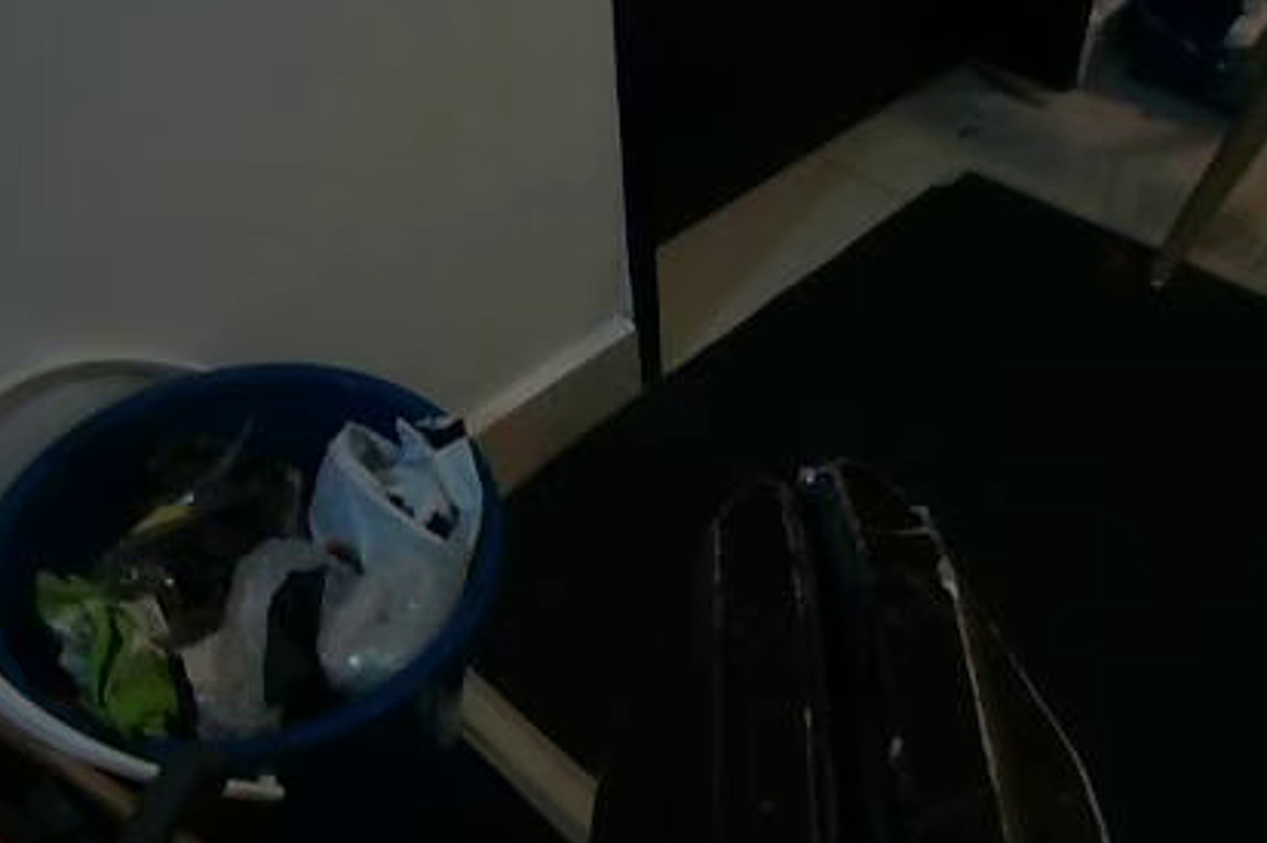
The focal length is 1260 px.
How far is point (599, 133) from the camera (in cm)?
103.7
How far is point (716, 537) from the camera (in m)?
0.094
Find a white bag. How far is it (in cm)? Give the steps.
Location: (388, 513)
Edge pixels: (332, 557), (473, 557)
Size in pixels = 473 - 332 = 141 px
Physical size ≈ 9.0 cm
Distance from the camera = focal length · physical size / size in pixels = 1260 · 9.0 / 141 = 80.4 cm
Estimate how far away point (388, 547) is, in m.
0.749
